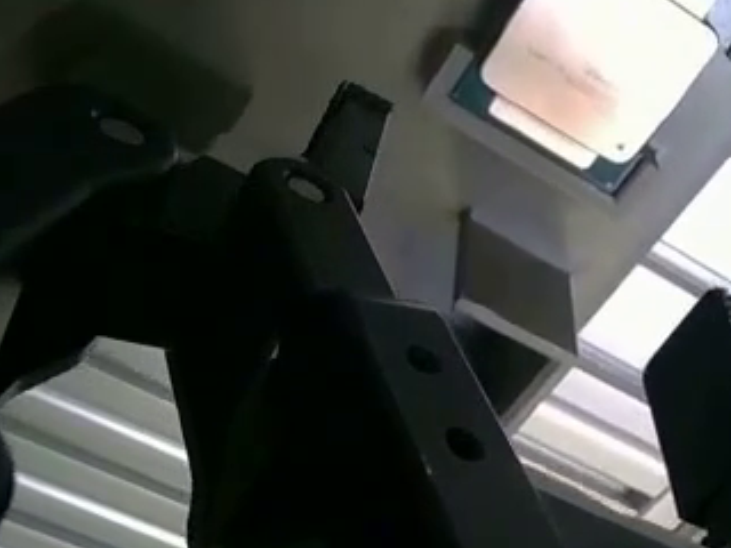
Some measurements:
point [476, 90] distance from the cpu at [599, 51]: 3 centimeters
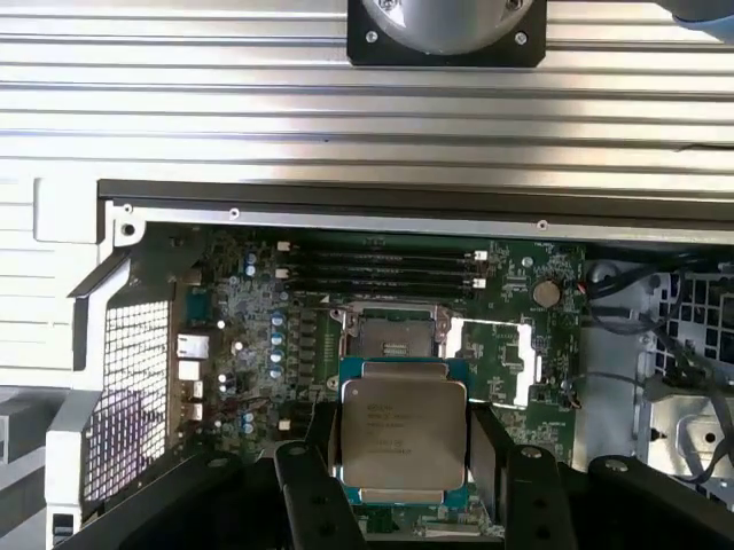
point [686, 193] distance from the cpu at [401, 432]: 16 centimeters
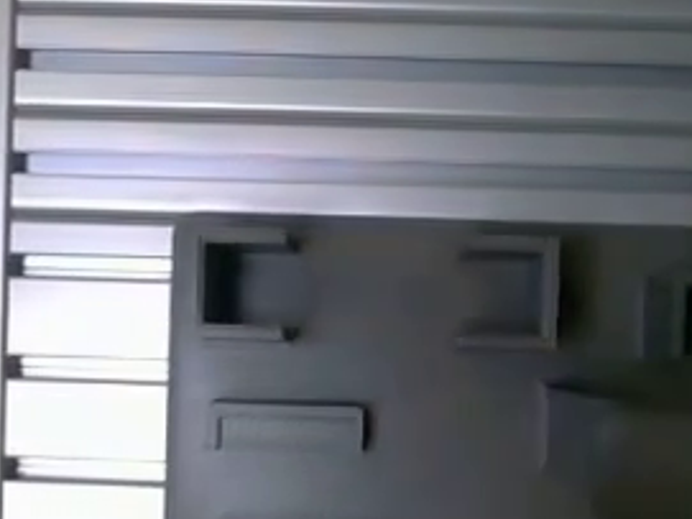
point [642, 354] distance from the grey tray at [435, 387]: 8 centimeters
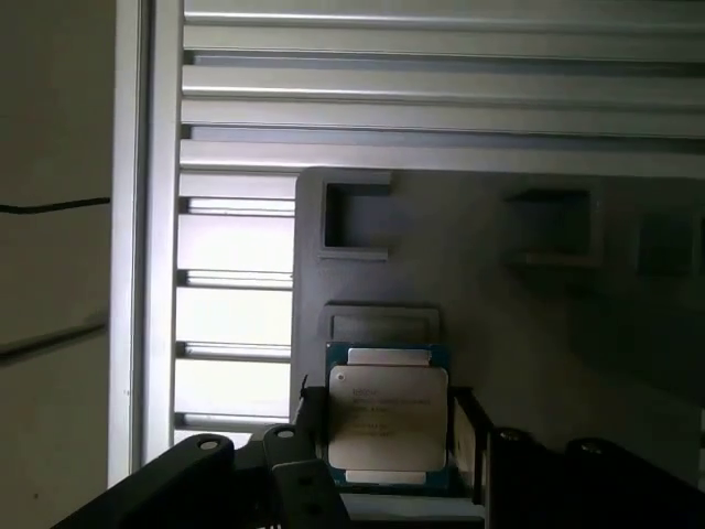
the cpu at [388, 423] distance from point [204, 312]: 13 centimeters
